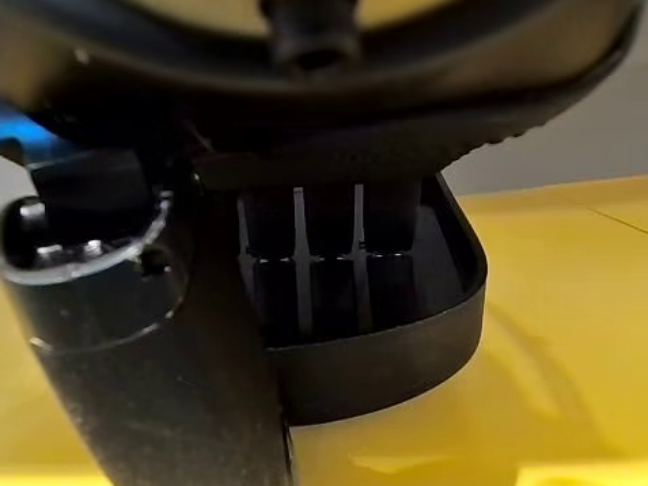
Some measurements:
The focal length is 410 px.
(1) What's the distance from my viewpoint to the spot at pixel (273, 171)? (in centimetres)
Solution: 7.1
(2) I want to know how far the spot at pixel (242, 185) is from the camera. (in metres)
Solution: 0.073
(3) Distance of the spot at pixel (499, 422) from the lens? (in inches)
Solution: 4.7
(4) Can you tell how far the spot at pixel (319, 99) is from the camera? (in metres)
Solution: 0.055
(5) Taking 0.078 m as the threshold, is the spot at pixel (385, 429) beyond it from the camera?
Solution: yes
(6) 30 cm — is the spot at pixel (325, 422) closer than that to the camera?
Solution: yes
